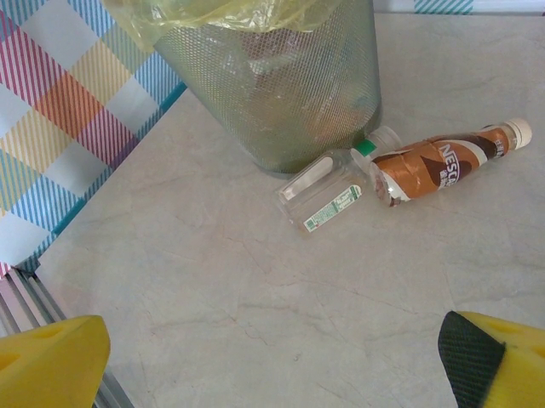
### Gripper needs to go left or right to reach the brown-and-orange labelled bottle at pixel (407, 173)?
right

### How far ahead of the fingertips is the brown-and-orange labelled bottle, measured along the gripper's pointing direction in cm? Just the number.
25.1

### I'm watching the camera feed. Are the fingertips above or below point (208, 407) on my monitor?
above

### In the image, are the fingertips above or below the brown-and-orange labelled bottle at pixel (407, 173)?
below

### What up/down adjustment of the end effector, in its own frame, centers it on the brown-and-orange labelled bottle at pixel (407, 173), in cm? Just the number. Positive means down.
4.8

